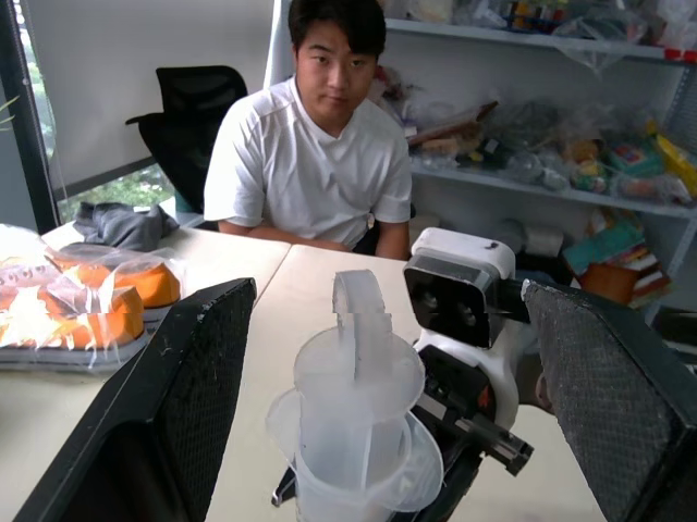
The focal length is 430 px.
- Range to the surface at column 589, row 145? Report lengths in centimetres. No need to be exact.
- about 146 cm
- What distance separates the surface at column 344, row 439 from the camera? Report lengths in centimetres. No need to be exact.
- about 11 cm
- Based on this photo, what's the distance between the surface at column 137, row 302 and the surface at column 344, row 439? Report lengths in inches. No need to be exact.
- about 16 in
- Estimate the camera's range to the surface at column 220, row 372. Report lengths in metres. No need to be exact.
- about 0.08 m
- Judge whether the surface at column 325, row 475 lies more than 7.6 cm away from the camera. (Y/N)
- Y
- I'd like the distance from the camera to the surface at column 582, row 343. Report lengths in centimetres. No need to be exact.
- about 8 cm
